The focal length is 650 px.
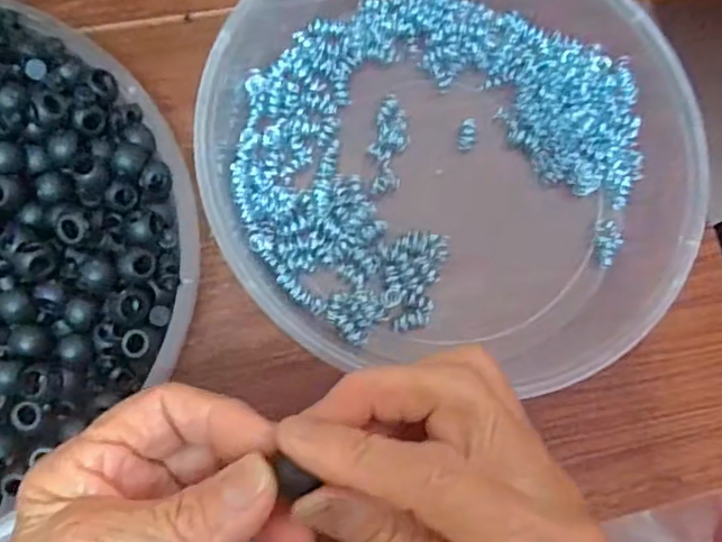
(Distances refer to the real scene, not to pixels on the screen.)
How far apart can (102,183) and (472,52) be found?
0.196 m

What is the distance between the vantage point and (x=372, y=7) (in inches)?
13.54

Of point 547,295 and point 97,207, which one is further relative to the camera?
point 547,295

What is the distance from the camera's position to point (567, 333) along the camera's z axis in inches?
12.39

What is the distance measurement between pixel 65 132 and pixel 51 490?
0.488 feet

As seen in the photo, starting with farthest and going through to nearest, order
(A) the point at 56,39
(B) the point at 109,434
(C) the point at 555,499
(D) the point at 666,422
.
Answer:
1. (D) the point at 666,422
2. (A) the point at 56,39
3. (B) the point at 109,434
4. (C) the point at 555,499

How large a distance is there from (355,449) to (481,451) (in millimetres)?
38

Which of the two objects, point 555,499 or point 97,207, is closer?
point 555,499

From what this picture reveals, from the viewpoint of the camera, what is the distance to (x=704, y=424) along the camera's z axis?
1.047ft

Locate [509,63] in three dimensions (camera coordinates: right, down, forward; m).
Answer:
(0.076, -0.106, 0.347)

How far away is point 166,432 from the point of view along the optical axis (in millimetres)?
206

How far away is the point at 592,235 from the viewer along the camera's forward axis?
335 mm

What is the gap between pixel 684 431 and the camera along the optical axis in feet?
1.042

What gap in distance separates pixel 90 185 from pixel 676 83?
0.270 meters

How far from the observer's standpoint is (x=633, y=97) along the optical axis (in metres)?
0.333

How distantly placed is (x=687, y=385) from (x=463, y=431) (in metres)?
0.185

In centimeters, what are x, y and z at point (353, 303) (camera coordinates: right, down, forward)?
(-0.4, 1.6, 30.0)

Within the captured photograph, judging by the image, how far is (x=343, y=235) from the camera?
0.309 metres

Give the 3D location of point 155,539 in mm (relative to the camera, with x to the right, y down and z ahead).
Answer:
(-58, 75, 178)

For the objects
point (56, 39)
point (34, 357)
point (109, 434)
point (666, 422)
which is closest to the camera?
point (109, 434)

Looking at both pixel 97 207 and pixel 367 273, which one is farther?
pixel 367 273

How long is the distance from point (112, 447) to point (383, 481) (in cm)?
8.8

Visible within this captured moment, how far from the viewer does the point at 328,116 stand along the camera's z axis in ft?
1.067
